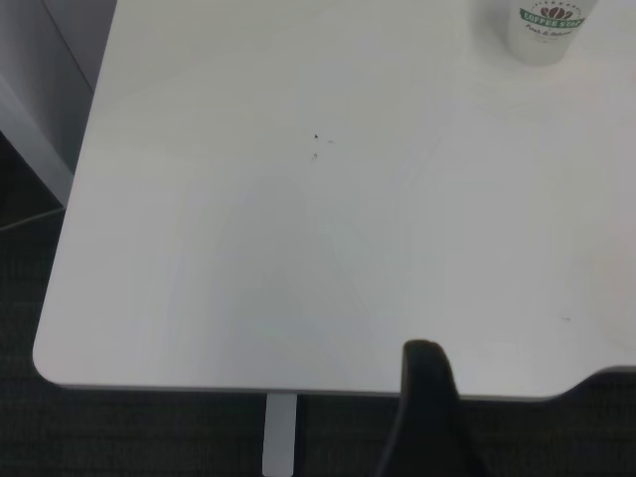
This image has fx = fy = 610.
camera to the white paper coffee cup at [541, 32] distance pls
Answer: Approx. 557mm
